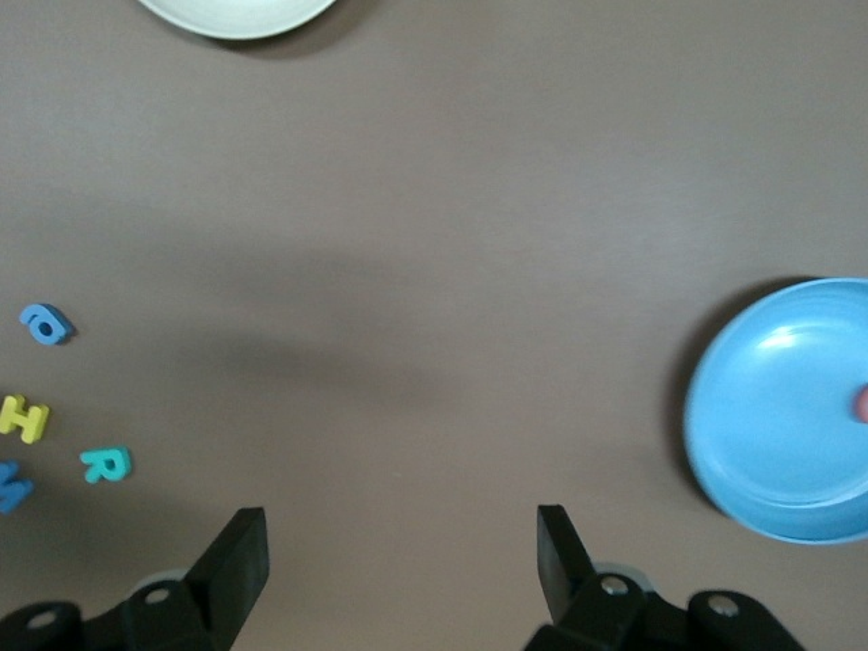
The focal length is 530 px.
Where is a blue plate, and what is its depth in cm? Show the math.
Pixel: (776, 433)
Edge pixels: (776, 293), (776, 537)
Span in pixels = 537 - 293 = 244 px
True span ~ 18.3 cm
Distance from the camera = focal length * true span / span in pixels = 530 * 18.3 / 244 = 39.8 cm
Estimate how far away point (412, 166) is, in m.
0.38
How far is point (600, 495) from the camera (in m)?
0.41
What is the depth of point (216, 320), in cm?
40.0
